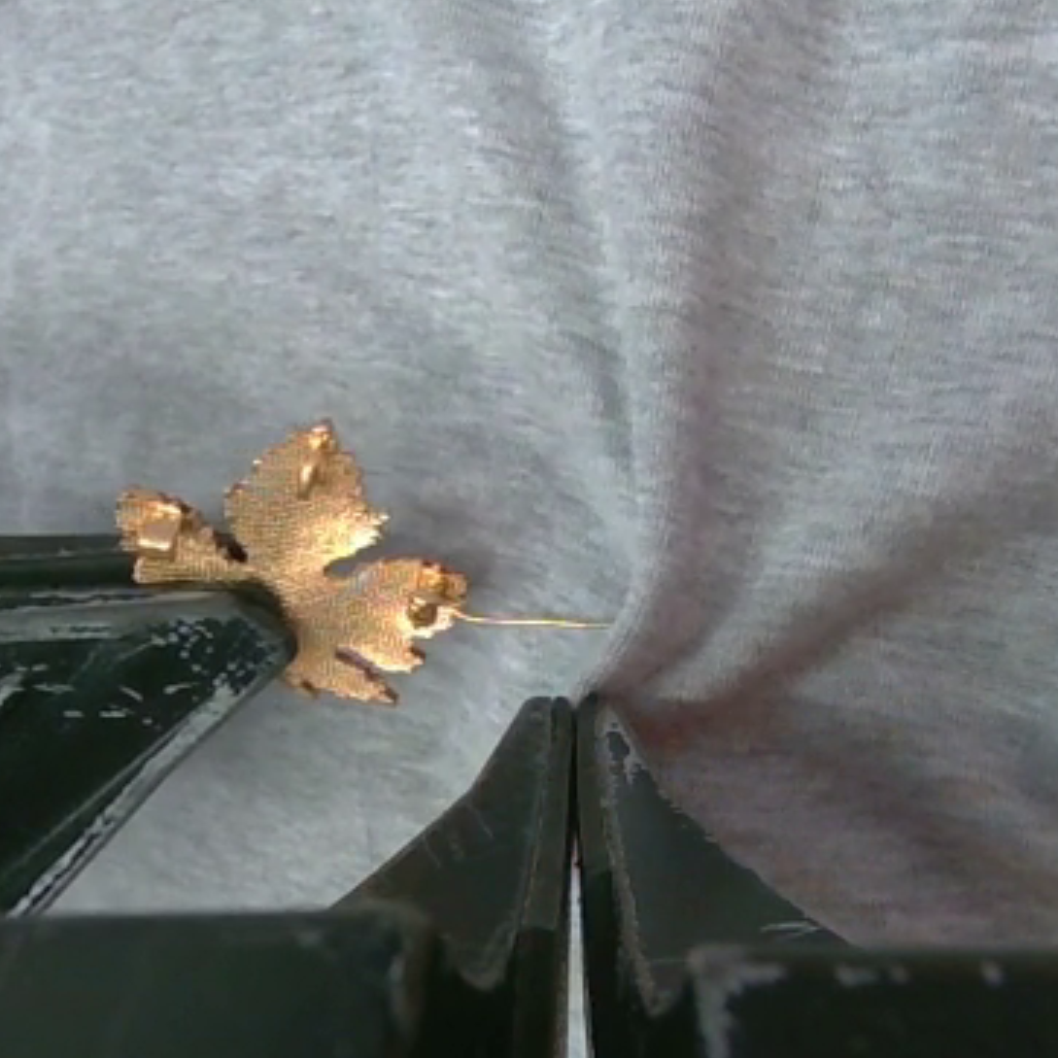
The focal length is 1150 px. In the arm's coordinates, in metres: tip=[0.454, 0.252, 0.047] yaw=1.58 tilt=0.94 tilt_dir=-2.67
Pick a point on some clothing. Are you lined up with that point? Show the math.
Clothing: at (925, 295)
Spot straight below the gripper: (674, 697)
Gap right in the image ≈ 0.038 m
Gap up in the image ≈ 0.056 m
Image right, in the arm's axes = (cos(yaw), sin(yaw)) = (cos(1.58), sin(1.58)) = (-0.009, 1.000)
Image up, in the arm's axes = (-sin(yaw), cos(yaw)) = (-1.000, -0.009)
Move = gap right * image right + gap up * image up = 0.038 * (-0.009, 1.000) + 0.056 * (-1.000, -0.009) = (-0.056, 0.037) m
New position = tip + move = (0.454, 0.252) + (-0.056, 0.037) = (0.398, 0.289) m
Distance to move = sqrt((-0.056)^2 + 0.037^2) = 0.067 m
Lined up (within 0.02 m)? 0.067 >= 0.02, so no
